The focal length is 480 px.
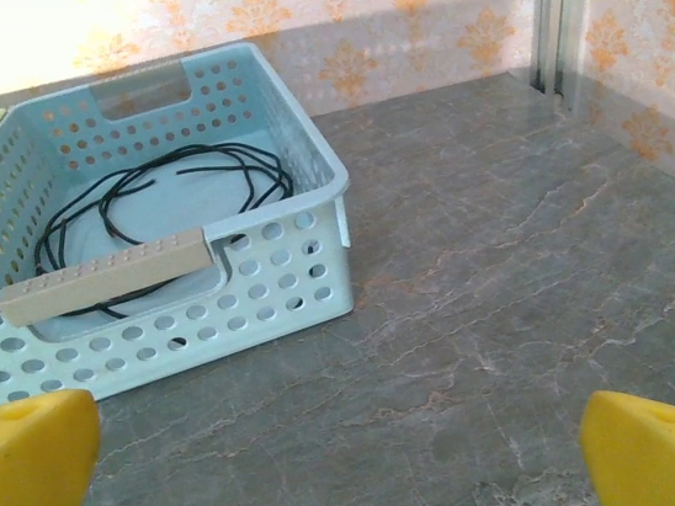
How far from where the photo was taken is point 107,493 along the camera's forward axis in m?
0.20

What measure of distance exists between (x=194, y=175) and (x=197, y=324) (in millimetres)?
222

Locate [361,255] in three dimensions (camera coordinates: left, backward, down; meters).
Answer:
(-0.015, -0.294, 0.001)

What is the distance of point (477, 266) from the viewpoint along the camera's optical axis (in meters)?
0.27

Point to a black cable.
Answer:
(163, 206)

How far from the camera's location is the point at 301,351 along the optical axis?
244 mm

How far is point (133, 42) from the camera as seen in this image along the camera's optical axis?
422 millimetres

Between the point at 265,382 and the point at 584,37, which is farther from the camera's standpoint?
the point at 584,37

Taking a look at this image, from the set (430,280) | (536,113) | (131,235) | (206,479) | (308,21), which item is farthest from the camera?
(308,21)

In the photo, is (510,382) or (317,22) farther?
(317,22)

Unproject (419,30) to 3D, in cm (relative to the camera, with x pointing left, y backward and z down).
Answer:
(-7.9, -45.7, -21.6)

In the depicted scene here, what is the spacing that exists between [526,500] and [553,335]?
0.08 metres

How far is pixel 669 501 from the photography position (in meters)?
0.07

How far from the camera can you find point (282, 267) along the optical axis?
8.50 inches

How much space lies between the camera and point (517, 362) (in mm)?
216

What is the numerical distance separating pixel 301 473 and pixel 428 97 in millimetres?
377

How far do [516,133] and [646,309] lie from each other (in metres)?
0.20

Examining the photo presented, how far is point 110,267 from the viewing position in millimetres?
183

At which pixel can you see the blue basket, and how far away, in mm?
(249, 276), 213 mm
